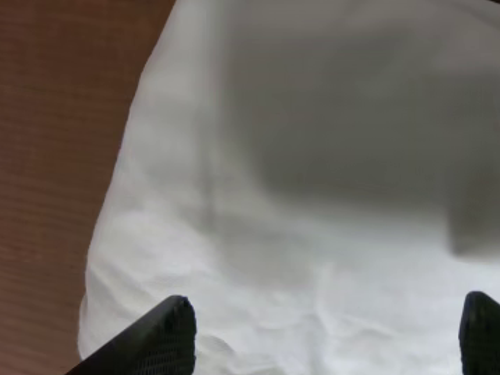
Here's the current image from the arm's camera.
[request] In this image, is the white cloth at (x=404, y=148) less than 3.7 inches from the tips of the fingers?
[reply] Yes.
